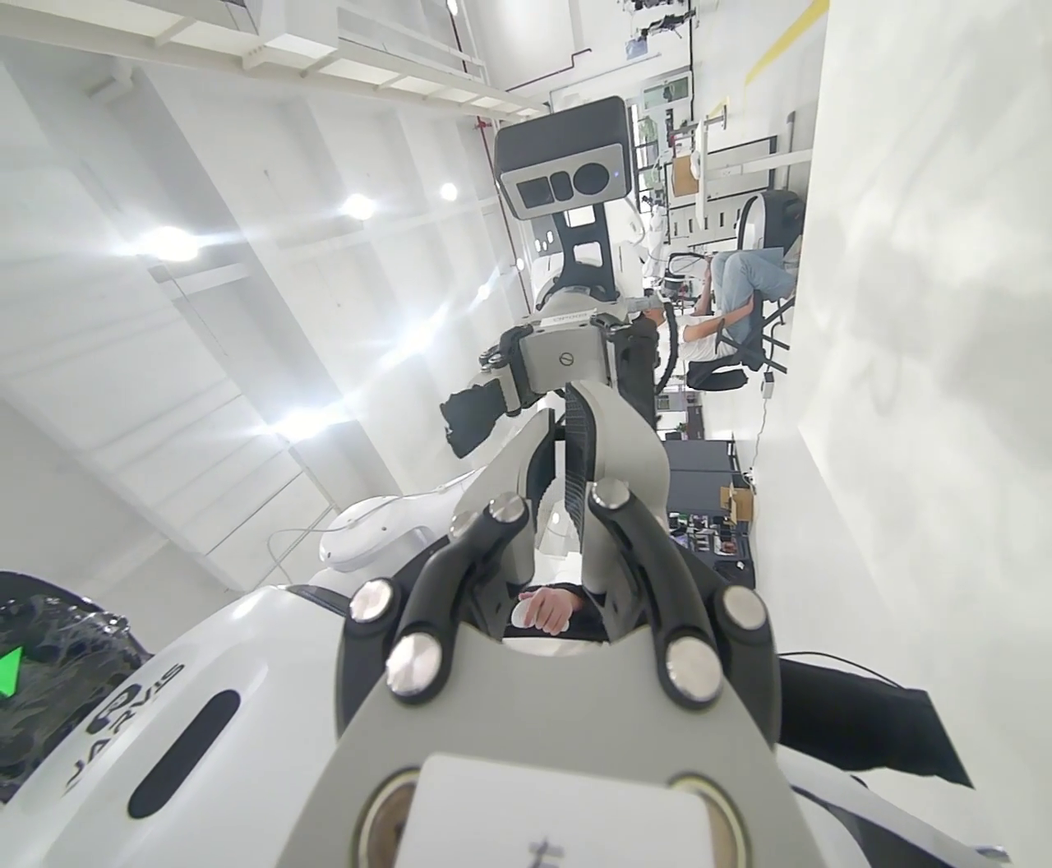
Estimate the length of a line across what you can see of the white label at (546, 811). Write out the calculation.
Physical size ≈ 3.7 cm
Edge pixels: (411, 811), (706, 811)
Size in the image = 706 − 411 = 295 px
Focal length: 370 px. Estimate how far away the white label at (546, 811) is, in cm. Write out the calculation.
Distance from the camera = focal length × physical size ÷ size in the image = 370 × 3.7 ÷ 295 = 4.6 cm
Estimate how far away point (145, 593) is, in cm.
307.1
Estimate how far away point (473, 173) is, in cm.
576.8
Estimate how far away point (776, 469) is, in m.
3.174
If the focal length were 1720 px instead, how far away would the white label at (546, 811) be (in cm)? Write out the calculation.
Distance from the camera = focal length × physical size ÷ size in the image = 1720 × 3.7 ÷ 295 = 21.6 cm
